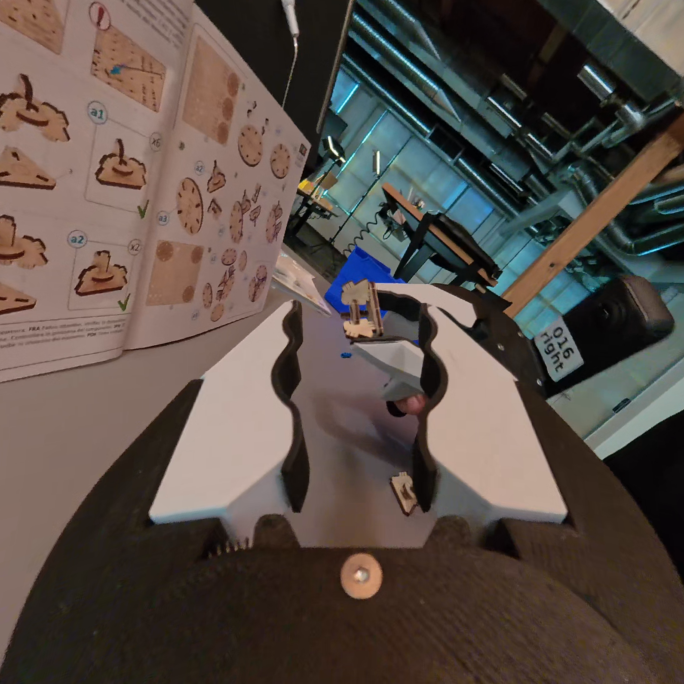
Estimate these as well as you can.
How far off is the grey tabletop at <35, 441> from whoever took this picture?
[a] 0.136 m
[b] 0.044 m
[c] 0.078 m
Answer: [a]
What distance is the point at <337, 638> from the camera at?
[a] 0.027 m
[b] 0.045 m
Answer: [b]
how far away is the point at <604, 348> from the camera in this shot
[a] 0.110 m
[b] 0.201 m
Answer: [b]
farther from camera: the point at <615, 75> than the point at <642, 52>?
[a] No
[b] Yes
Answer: [b]
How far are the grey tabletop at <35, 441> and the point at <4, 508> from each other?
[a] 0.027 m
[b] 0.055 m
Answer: [a]
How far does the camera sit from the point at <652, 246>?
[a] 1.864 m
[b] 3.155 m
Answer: [b]
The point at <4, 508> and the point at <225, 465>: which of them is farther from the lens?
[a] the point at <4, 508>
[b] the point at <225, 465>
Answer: [a]
